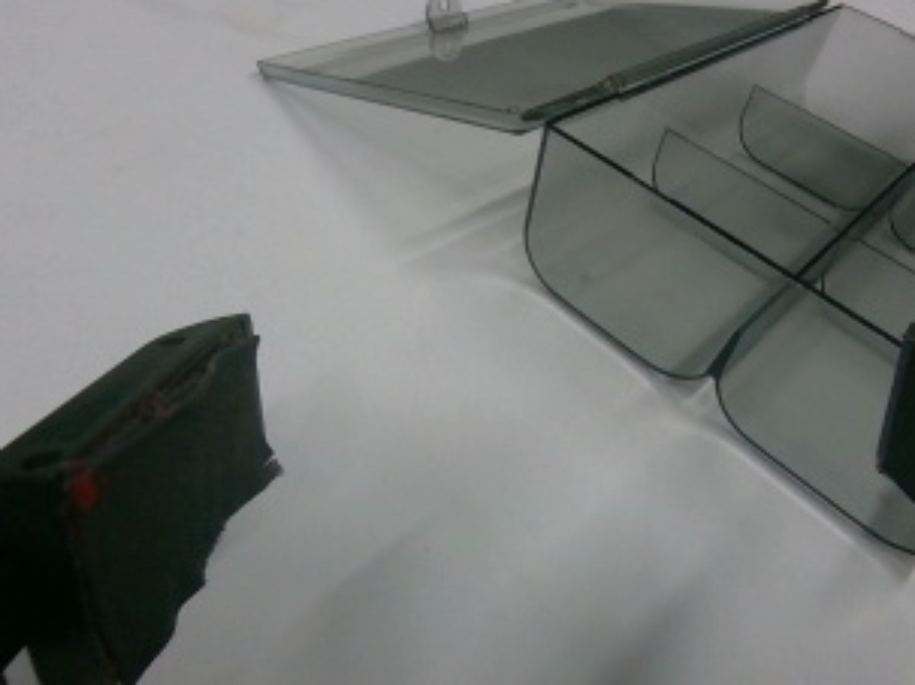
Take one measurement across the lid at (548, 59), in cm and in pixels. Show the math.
Actual size ≈ 15.5 cm
Opposite edges: (261, 66), (720, 56)
Apparent size = √((720 − 261)² + (66 − 56)²) = 459 px
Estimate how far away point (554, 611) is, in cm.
11.9
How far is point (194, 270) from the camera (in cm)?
16.2
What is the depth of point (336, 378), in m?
0.147
